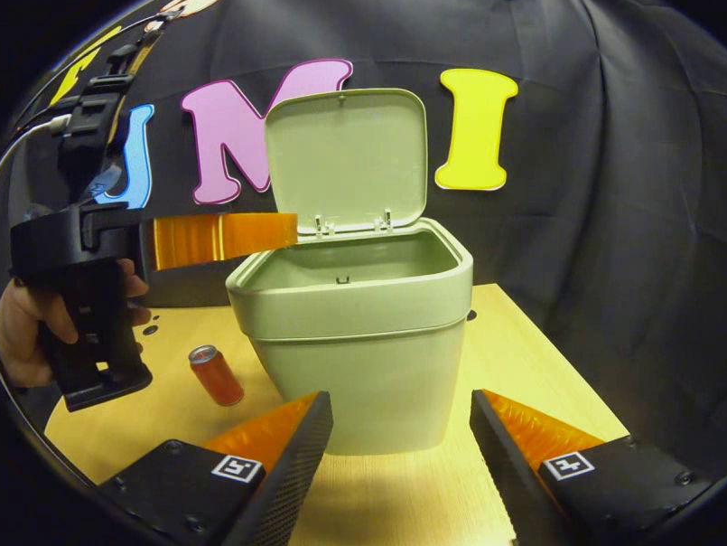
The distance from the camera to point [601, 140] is 442 mm.
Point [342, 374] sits 231 mm from the camera.
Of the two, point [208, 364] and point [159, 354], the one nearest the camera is point [208, 364].
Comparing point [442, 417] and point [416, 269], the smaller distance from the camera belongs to point [442, 417].
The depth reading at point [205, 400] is 435 mm.
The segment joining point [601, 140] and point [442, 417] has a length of 737 mm.
